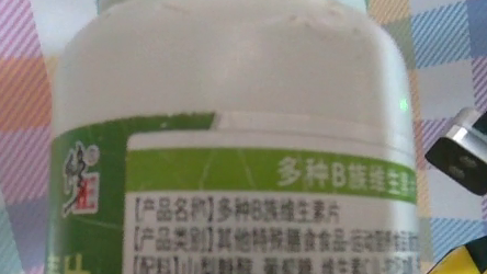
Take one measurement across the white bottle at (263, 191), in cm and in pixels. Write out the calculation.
Actual span: about 4.9 cm
Endpoints: (51, 191), (415, 191)
Span in pixels = 415 - 51 = 364 px
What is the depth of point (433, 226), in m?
0.775
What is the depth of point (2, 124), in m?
0.527
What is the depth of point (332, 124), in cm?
5.0
